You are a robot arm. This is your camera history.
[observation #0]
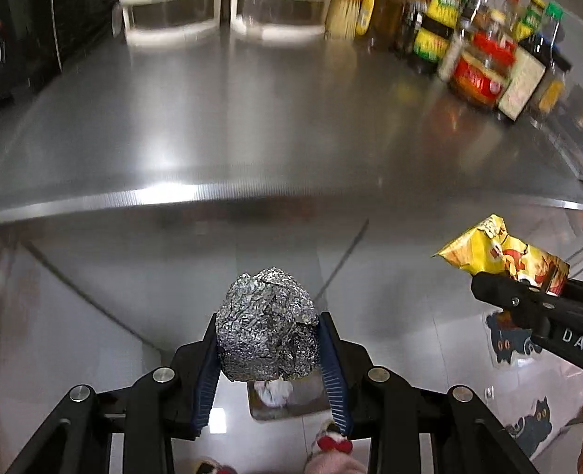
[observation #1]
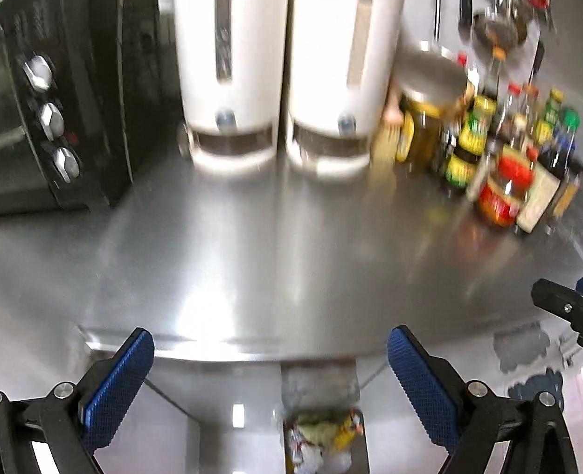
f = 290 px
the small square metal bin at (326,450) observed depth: 59 centimeters
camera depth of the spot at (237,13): 26 centimeters
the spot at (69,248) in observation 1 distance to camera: 30 centimeters
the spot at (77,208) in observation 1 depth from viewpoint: 34 centimeters
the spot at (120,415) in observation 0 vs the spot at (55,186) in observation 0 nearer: The spot at (120,415) in observation 0
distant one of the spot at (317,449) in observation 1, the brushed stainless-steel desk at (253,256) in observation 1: The spot at (317,449) in observation 1
